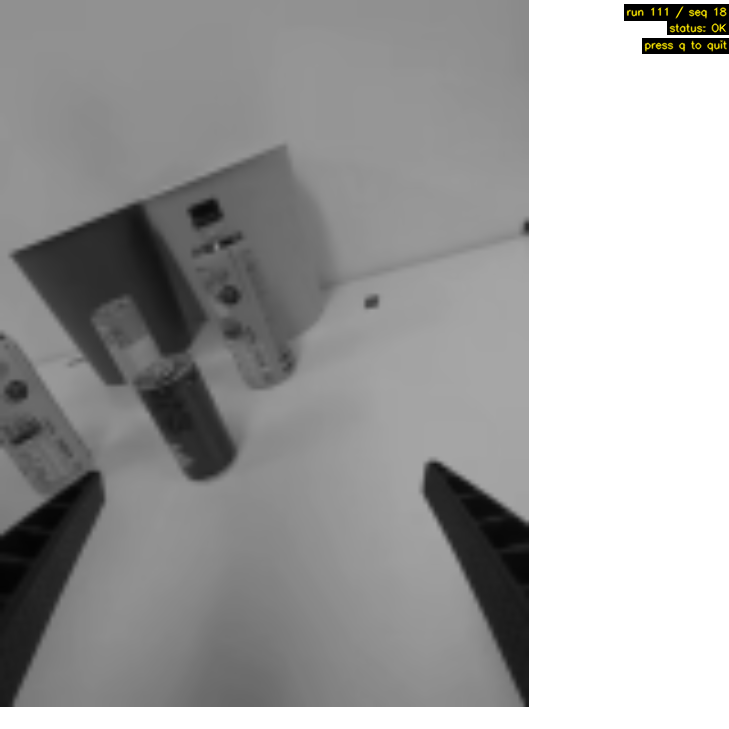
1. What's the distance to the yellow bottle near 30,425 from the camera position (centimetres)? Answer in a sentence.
That's 41.8 centimetres.
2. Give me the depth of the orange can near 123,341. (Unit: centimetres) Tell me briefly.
Maybe 50.0 centimetres.
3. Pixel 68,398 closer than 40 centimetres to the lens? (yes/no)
no
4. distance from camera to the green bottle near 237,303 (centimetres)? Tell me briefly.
44.3 centimetres from the camera.
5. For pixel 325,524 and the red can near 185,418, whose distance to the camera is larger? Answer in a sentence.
That's the red can near 185,418.
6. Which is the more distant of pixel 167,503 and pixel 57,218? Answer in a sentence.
It's pixel 57,218.
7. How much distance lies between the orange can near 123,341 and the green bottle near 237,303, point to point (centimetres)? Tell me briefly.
About 15.2 centimetres apart.
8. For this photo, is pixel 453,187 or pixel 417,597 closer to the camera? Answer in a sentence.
Pixel 417,597 is closer to the camera.
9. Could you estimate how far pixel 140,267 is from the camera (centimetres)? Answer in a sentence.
That's 59.7 centimetres.
